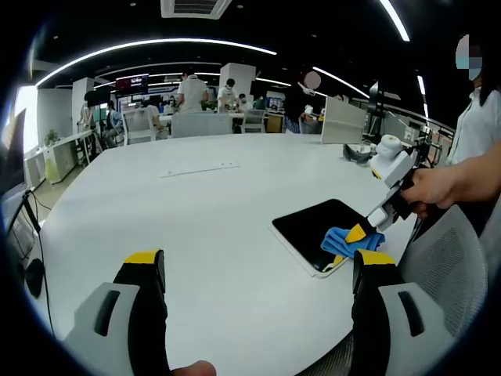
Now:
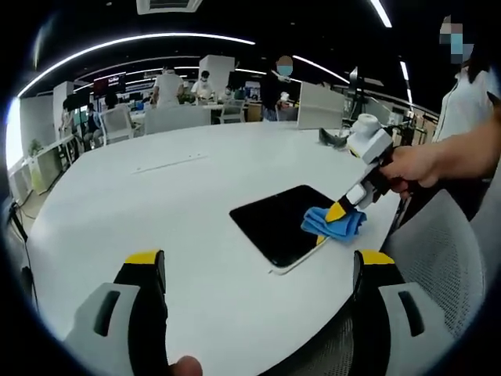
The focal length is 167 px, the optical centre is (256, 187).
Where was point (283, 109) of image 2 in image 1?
[306, 122]
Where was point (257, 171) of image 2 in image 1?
[289, 184]
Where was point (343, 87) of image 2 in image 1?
[362, 100]
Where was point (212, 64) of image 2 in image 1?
[233, 72]
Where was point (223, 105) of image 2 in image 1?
[244, 114]
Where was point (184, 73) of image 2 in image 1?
[205, 79]
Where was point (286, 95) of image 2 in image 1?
[310, 108]
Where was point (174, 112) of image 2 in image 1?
[198, 118]
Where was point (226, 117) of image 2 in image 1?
[247, 126]
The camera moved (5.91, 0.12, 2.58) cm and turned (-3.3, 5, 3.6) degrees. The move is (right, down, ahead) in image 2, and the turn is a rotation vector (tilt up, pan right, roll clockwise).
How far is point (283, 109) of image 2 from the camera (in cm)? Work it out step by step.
In image 1: (306, 122)
Lens distortion: too large to triangulate
Estimated depth ≈ 152.6 cm
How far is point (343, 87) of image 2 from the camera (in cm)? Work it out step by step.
In image 1: (362, 100)
Lens distortion: too large to triangulate
Estimated depth ≈ 432.7 cm
